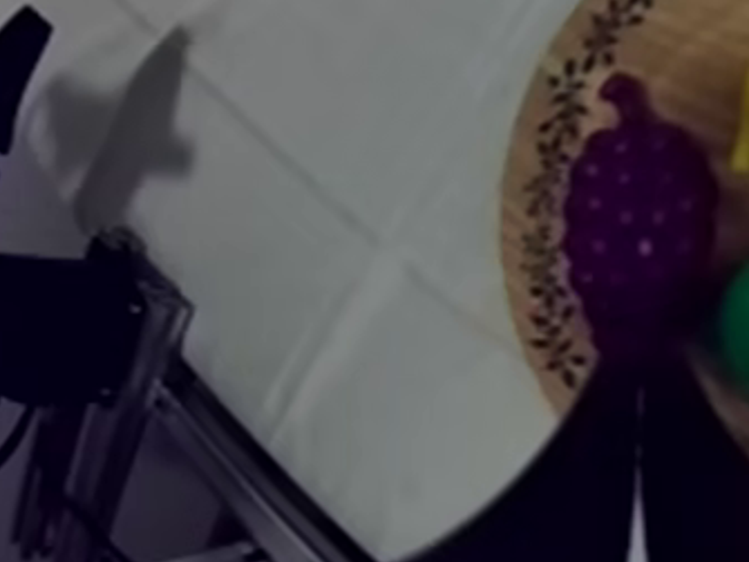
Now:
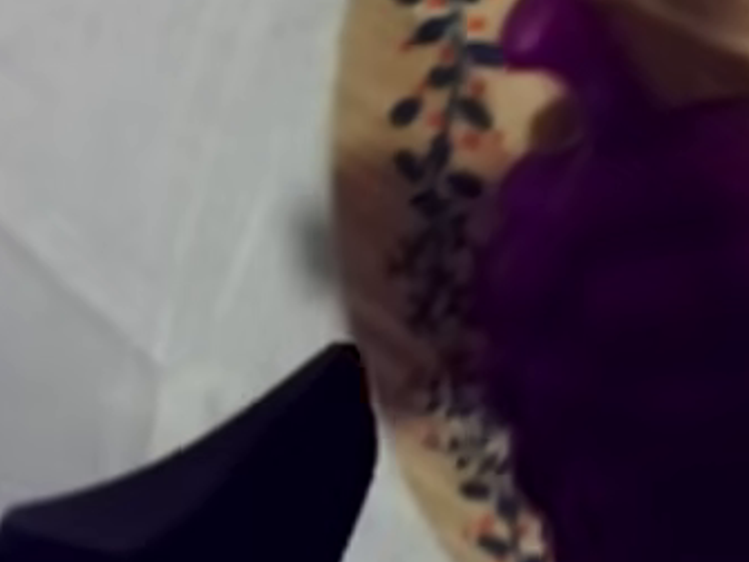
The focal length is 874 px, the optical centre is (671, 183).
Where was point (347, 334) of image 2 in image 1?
[493, 225]
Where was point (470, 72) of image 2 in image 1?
[573, 115]
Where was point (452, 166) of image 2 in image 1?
[558, 151]
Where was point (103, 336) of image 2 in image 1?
[355, 225]
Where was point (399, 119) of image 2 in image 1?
[541, 130]
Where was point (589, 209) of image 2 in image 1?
[604, 137]
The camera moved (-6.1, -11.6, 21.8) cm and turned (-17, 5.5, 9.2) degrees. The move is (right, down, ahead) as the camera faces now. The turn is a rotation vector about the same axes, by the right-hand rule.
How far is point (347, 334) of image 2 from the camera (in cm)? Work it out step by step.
Match in image 1: (493, 225)
Lens distortion: too large to triangulate
Depth by eye ≈ 17.6 cm
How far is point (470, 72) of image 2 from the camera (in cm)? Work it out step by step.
Match in image 1: (573, 115)
Lens distortion: small
Without the rotation = (573, 115) rotated by (17, -5.5, -9.2) degrees = (444, -137)
Disparity in y = -137 - 72 = -209 px
Pixels from centre = -137 - 183 = -320 px
Depth = (focal length × move down - pixels from centre × move ahead) / disparity = (874 × (-11.6) - (-320) × 21.8) / (-209) = (-10138.4 - (-6976)) / (-209) = -3162.4 / (-209) = 15.1 cm
